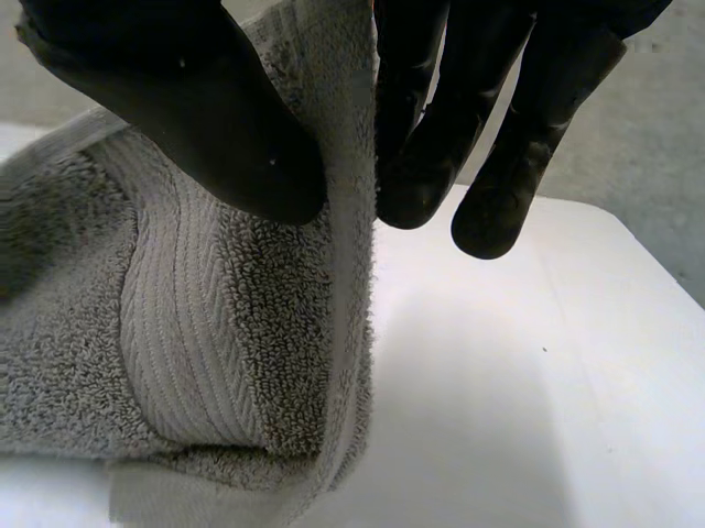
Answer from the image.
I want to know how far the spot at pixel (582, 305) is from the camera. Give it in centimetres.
35.2 centimetres
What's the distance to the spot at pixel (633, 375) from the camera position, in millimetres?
277 millimetres
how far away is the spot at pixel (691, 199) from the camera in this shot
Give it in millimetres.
605 millimetres
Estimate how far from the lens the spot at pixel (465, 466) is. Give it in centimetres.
19.9 centimetres
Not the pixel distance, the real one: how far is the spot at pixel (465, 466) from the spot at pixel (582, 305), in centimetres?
21.3 centimetres
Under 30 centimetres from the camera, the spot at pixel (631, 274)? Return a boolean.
false
